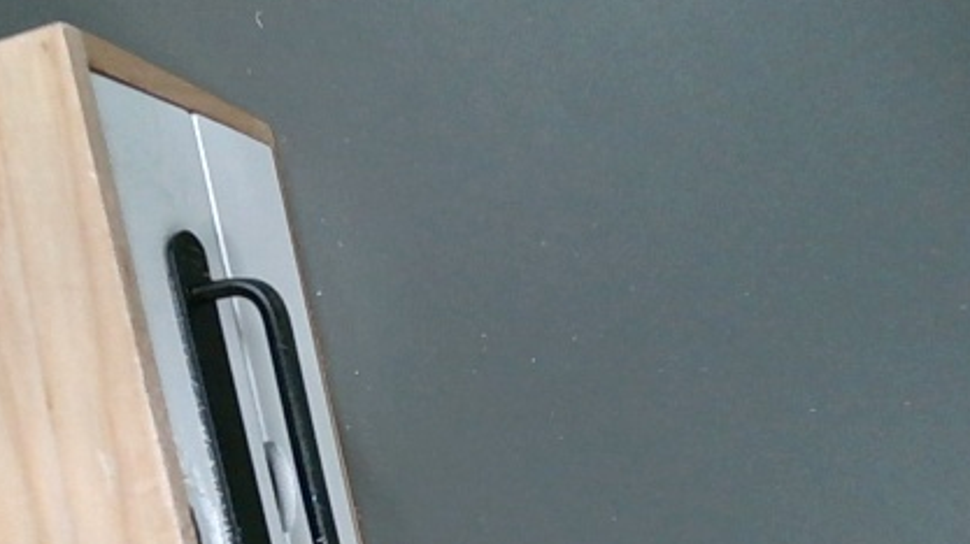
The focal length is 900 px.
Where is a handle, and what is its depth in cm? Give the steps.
Position in the image: (201, 294)
Edges: (228, 499), (325, 476)
Span in the image = sqrt((325 - 228)^2 + (499 - 476)^2) = 100 px
Actual span ≈ 3.7 cm
Distance from the camera = focal length * actual span / span in the image = 900 * 3.7 / 100 = 33.3 cm
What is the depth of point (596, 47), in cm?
44.2
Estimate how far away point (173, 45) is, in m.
0.488
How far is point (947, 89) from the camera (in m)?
0.412
